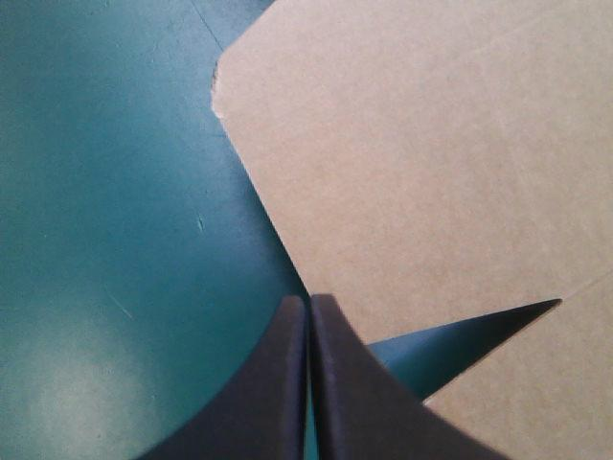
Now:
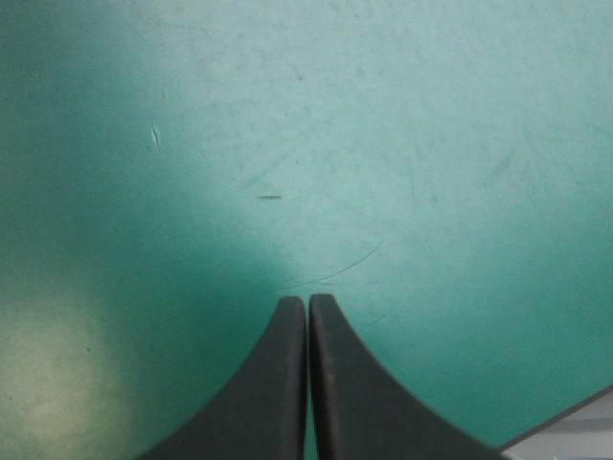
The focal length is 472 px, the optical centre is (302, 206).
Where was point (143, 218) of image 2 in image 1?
[193, 289]
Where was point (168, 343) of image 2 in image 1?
[216, 390]
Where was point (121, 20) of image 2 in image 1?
[171, 134]
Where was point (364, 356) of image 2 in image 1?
on the gripper
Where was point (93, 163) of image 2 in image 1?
[154, 248]
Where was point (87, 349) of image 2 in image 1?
[154, 396]
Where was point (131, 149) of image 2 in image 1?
[182, 236]
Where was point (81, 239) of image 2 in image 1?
[147, 308]
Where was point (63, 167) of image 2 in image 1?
[131, 252]
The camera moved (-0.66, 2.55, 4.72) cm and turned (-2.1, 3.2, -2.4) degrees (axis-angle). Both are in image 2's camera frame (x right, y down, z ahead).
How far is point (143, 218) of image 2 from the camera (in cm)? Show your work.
In image 1: (193, 289)
Lens distortion: small
Without the rotation = (193, 289) rotated by (2.1, -3.2, 2.4) degrees = (162, 267)
Parallax in y = 267 - 218 = 49 px
Pixels from centre = 267 - 206 = 61 px
Depth = (focal length * move down - pixels from centre * move ahead) / parallax = (472 * 2.55 - 61 * 4.72) / 49 = (1203.6 - 287.92) / 49 = 915.68 / 49 = 18.7 cm
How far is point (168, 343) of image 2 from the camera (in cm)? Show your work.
In image 1: (216, 390)
Lens distortion: small
Without the rotation = (216, 390) rotated by (2.1, -3.2, 2.4) degrees = (183, 368)
Parallax in y = 368 - 343 = 25 px
Pixels from centre = 368 - 206 = 162 px
Depth = (focal length * move down - pixels from centre * move ahead) / parallax = (472 * 2.55 - 162 * 4.72) / 25 = (1203.6 - 764.64) / 25 = 438.96 / 25 = 17.6 cm
